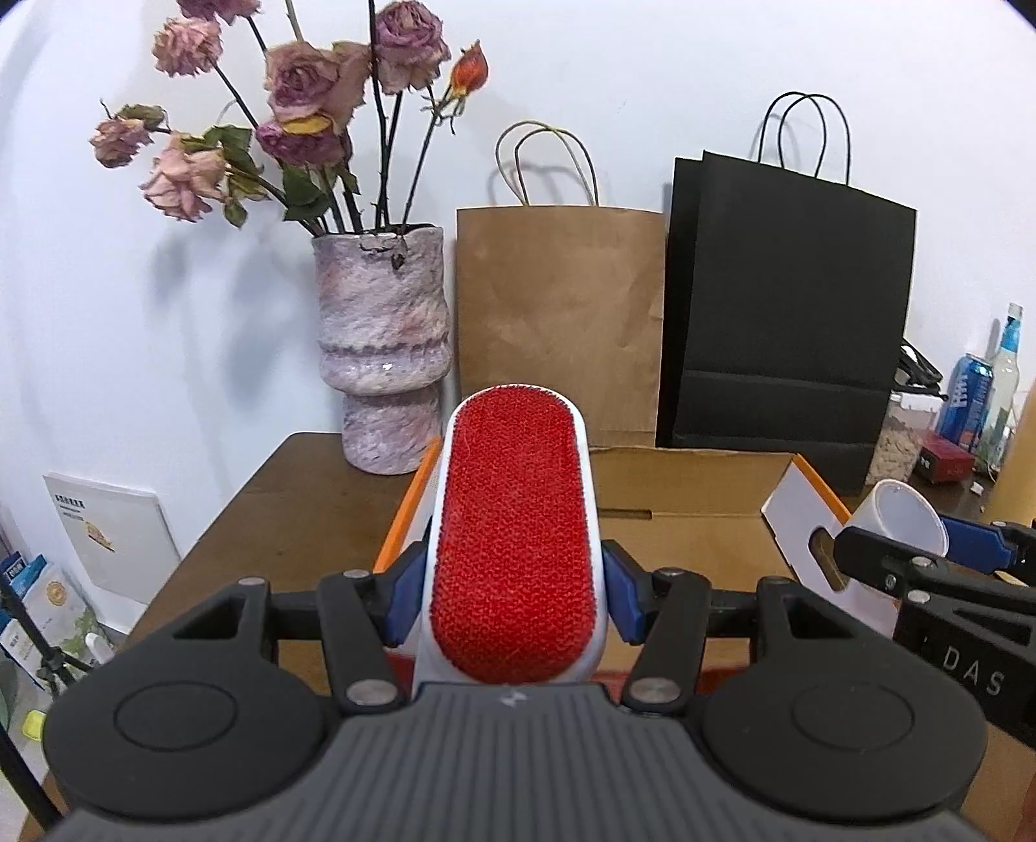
**Question:** Please tell me the depth of the cardboard box at (735, 519) as seen from the camera. A rough figure will do.
**Answer:** 42 cm

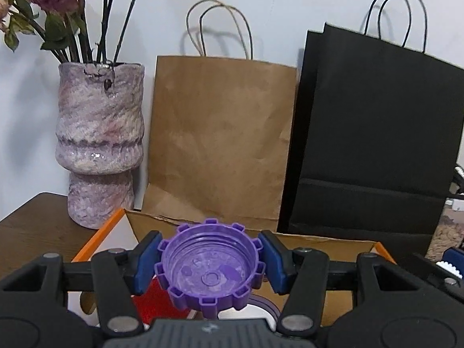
**Question:** Please tell me the depth of the cardboard box at (127, 228) as seen from the camera. A rough figure will do.
**Answer:** 34 cm

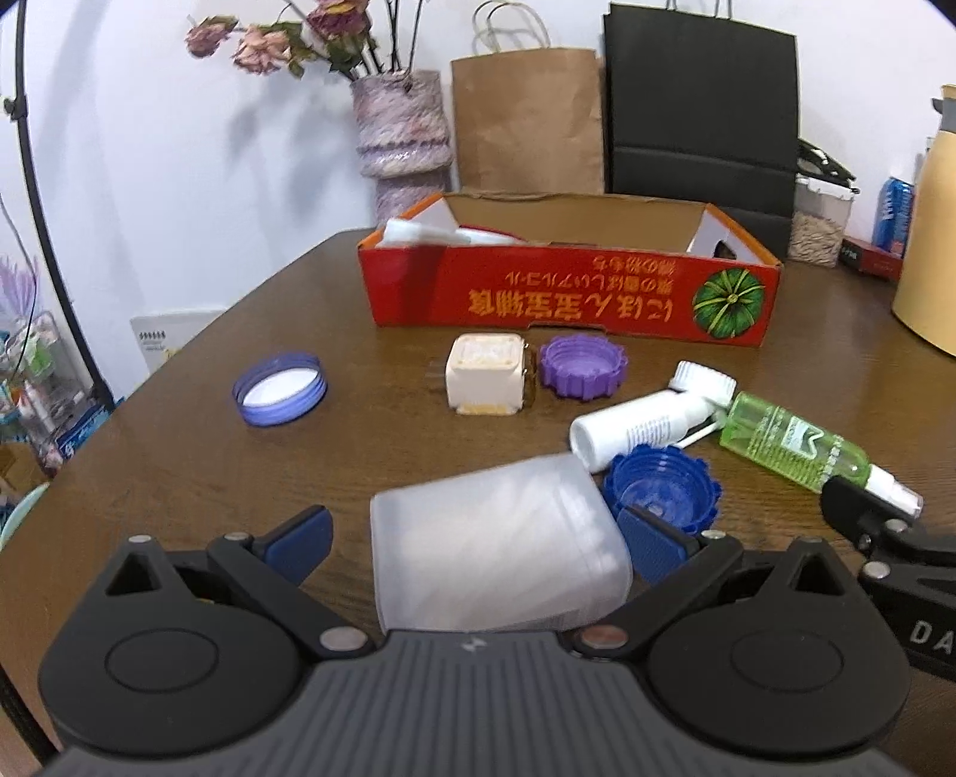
**Question:** Please tell me the depth of the pink stone vase as seen from the camera. A rough figure will do.
**Answer:** 49 cm

